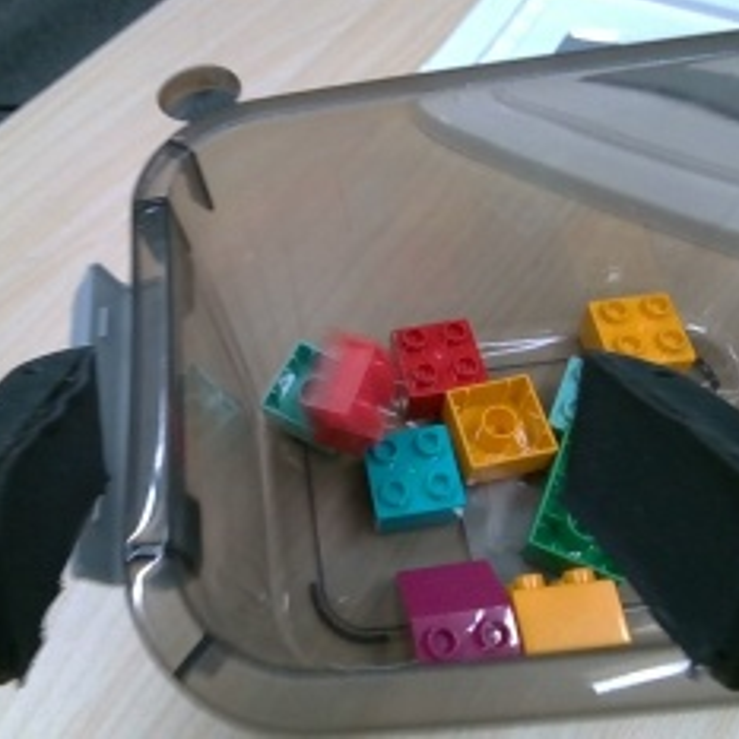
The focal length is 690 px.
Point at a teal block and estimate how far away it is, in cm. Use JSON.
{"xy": [417, 493], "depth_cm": 24.7}
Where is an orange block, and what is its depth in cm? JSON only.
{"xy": [572, 620], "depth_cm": 20.8}
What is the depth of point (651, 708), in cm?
11.6
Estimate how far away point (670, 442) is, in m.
0.08
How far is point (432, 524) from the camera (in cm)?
25.5
